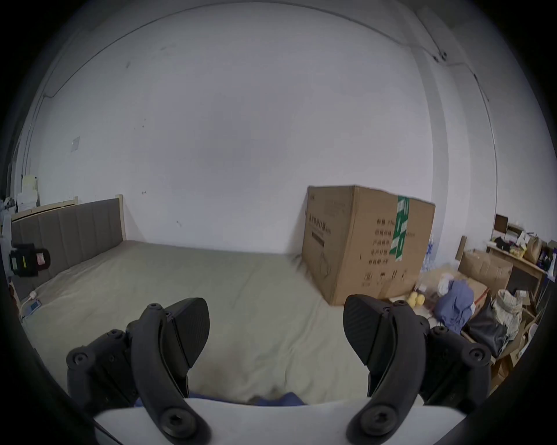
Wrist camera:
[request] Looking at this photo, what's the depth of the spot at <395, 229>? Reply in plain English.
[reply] The spot at <395, 229> sits about 582 mm away.
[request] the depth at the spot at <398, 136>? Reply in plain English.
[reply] Somewhere near 1090 mm.
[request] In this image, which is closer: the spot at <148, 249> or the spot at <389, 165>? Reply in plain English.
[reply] The spot at <148, 249> is closer to the camera.
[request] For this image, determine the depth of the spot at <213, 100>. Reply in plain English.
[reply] That's 928 mm.
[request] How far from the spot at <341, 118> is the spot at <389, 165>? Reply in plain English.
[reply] Roughly 563 mm.
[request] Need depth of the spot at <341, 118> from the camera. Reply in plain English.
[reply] Approximately 1035 mm.
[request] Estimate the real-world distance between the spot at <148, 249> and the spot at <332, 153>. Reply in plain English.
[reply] Looks like 1508 mm.
